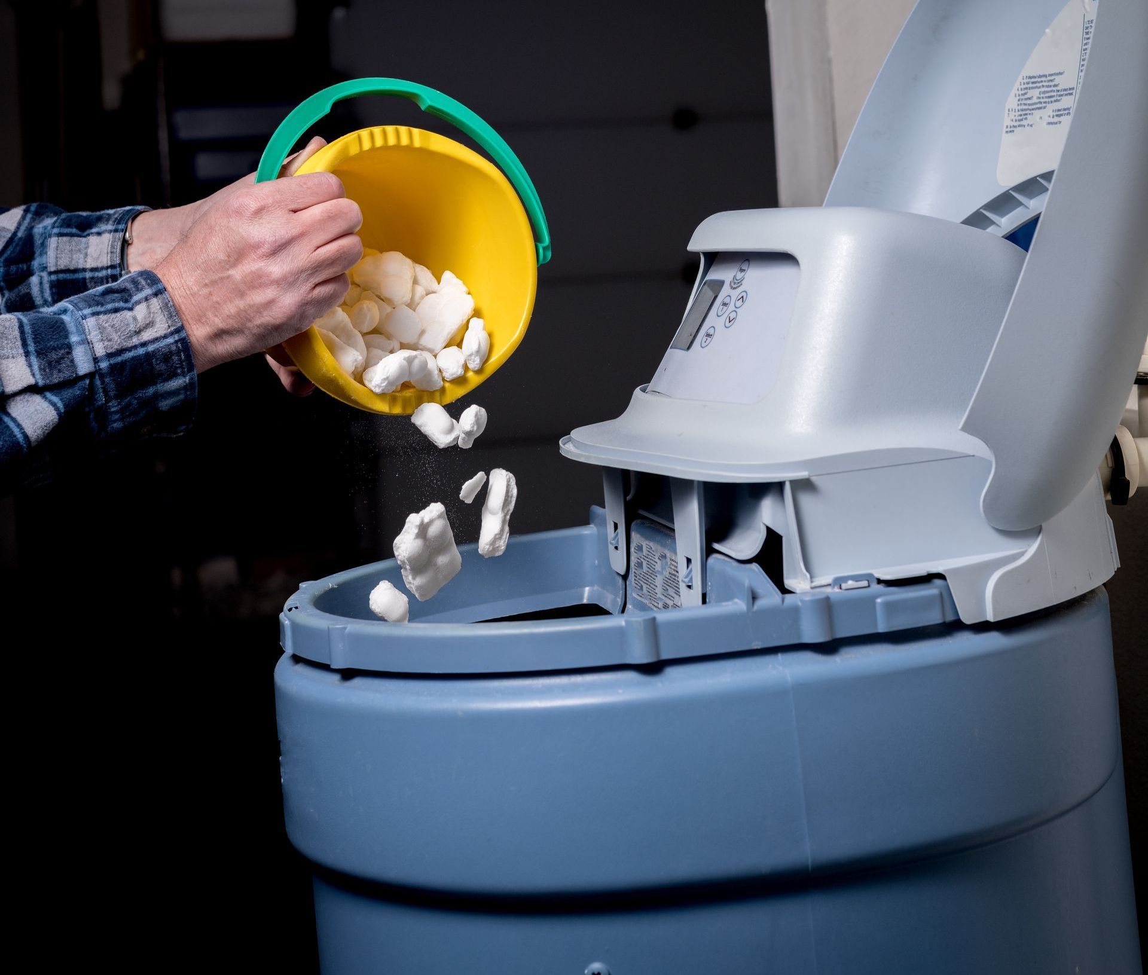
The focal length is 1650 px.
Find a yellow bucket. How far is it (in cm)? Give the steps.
Position in the image: (429, 223)
Opposite edges: (375, 78), (481, 381)
Apparent size = √((481 − 375)² + (381 − 78)²) = 321 px
Actual size ≈ 19.3 cm
Depth = focal length × actual size ÷ apparent size = 1650 × 19.3 ÷ 321 = 99.2 cm
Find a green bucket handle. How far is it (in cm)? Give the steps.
Position in the image: (425, 103)
Opposite edges: (296, 106), (533, 184)
Apparent size = √((533 − 296)² + (184 − 106)²) = 250 px
Actual size ≈ 14.0 cm
Depth = focal length × actual size ÷ apparent size = 1650 × 14.0 ÷ 250 = 92.4 cm
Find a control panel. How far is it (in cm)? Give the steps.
Position in the image: (732, 331)
Opposite edges: (688, 399), (782, 254)
Apparent size = √((782 − 688)² + (399 − 254)²) = 173 px
Actual size ≈ 9.8 cm
Depth = focal length × actual size ÷ apparent size = 1650 × 9.8 ÷ 173 = 93.5 cm
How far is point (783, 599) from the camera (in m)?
0.812
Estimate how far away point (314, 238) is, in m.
0.877
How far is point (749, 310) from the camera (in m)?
0.926
